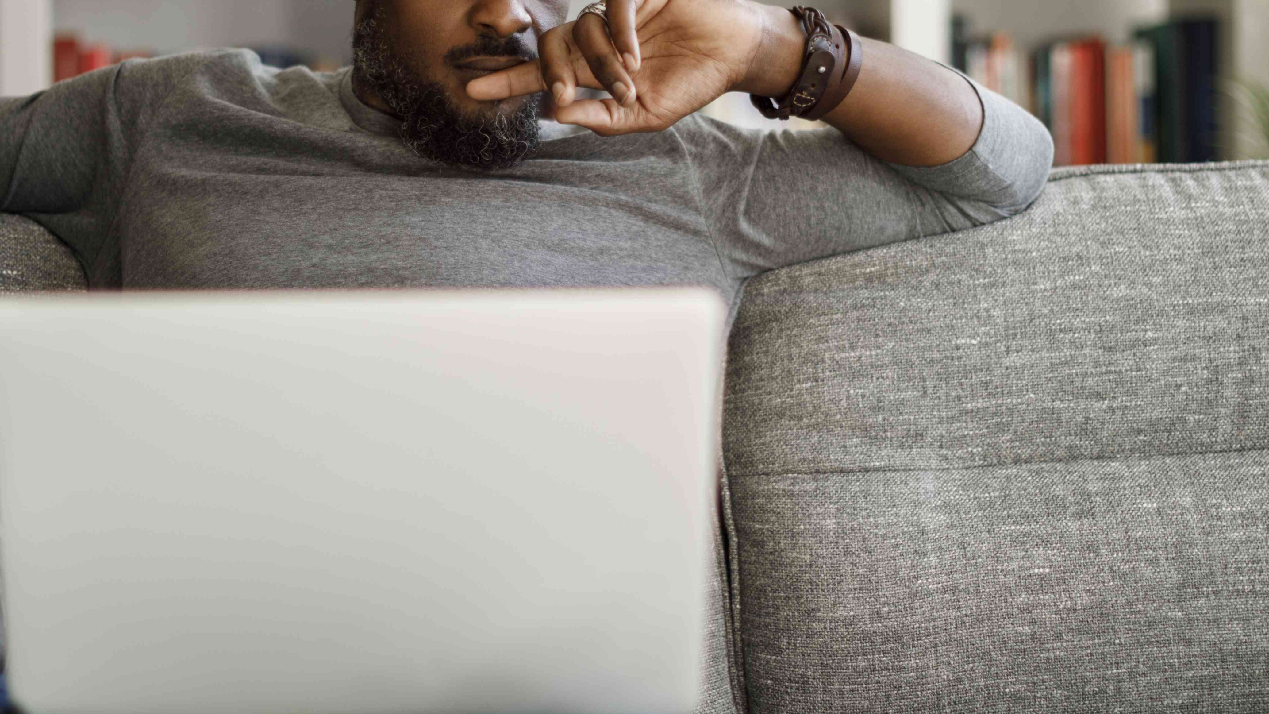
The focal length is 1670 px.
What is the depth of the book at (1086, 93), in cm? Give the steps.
Edges: (1088, 37), (1088, 164)
Real span ≈ 22.6 cm
Span in the image = 164 - 37 = 127 px
Depth = focal length · real span / span in the image = 1670 · 22.6 / 127 = 297.2 cm
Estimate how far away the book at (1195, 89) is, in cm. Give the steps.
Edges: (1197, 16), (1201, 162)
Real span ≈ 25.7 cm
Span in the image = √((1201 - 1197)² + (162 - 16)²) = 146 px
Depth = focal length · real span / span in the image = 1670 · 25.7 / 146 = 294.0 cm
